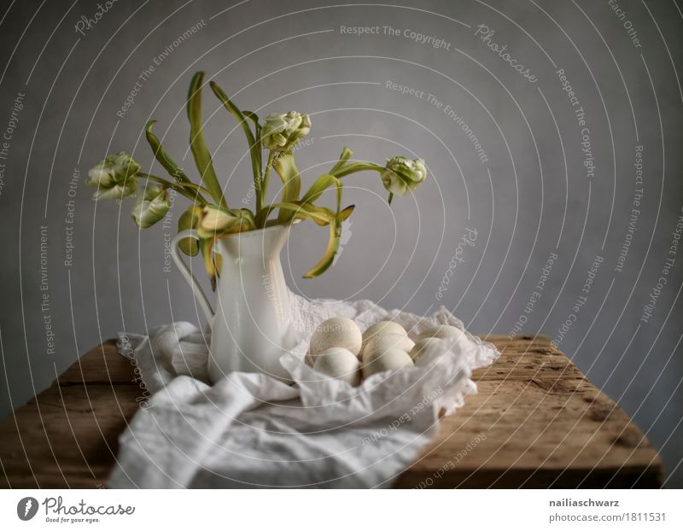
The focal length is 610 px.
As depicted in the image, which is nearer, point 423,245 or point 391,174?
point 391,174

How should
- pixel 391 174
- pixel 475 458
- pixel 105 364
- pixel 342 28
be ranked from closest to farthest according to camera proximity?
pixel 475 458 < pixel 391 174 < pixel 105 364 < pixel 342 28

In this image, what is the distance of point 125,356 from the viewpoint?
0.73 metres

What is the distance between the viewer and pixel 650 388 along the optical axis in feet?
4.17

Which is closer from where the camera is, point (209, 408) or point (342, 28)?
point (209, 408)

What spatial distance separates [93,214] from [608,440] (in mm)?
1052

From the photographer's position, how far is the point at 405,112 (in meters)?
1.22

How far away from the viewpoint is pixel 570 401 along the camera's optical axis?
62 centimetres

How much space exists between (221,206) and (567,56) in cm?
89

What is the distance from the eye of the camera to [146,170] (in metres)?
1.21

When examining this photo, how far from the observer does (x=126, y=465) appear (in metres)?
0.51

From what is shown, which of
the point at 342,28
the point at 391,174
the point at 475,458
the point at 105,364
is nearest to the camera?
the point at 475,458

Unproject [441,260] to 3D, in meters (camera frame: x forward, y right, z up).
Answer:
(1.29, 0.21, 0.01)

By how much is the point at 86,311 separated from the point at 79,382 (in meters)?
0.65

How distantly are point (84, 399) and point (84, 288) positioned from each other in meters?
0.70

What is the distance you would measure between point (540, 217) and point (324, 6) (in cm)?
60

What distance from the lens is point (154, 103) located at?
1191 millimetres

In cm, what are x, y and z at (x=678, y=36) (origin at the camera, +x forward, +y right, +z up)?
(114, 63, 43)

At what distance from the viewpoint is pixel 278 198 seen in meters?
1.26

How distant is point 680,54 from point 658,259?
393 mm

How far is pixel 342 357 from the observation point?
0.59m

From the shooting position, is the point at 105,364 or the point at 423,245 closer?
the point at 105,364

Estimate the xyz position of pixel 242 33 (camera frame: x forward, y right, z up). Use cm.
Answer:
(116, -19, 44)
